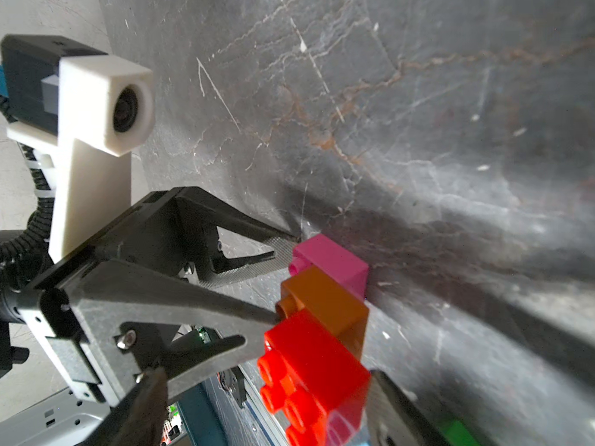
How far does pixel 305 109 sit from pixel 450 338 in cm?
10.6

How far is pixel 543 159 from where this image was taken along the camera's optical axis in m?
0.08

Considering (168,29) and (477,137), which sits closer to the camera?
(477,137)

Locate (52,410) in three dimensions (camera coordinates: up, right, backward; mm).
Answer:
(-211, -297, -325)

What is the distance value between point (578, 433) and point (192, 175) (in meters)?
0.30

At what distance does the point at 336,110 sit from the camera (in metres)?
0.12

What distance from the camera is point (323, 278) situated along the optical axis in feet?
0.41

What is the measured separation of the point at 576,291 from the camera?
0.266 ft

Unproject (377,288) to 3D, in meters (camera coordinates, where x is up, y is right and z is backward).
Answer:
(-0.027, 0.035, -0.136)

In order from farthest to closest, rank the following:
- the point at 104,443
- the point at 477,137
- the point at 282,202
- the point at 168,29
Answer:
the point at 168,29 > the point at 282,202 > the point at 477,137 > the point at 104,443

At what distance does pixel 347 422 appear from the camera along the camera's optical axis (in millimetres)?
95

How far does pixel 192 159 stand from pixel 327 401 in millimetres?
250

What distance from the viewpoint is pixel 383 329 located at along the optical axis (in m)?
0.14

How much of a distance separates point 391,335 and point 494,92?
0.326ft

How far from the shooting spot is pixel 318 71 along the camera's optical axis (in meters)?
0.12

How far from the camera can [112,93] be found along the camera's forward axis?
0.10 meters

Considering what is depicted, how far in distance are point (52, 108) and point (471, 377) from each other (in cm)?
18.1

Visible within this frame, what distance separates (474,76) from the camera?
82 mm

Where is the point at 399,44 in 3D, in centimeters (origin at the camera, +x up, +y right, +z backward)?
(5.2, 3.1, -9.4)

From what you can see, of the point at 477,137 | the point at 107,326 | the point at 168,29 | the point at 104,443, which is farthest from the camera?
the point at 168,29

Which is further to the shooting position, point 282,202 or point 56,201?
point 282,202

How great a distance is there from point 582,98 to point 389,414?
3.22 inches

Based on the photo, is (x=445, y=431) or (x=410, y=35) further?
(x=445, y=431)
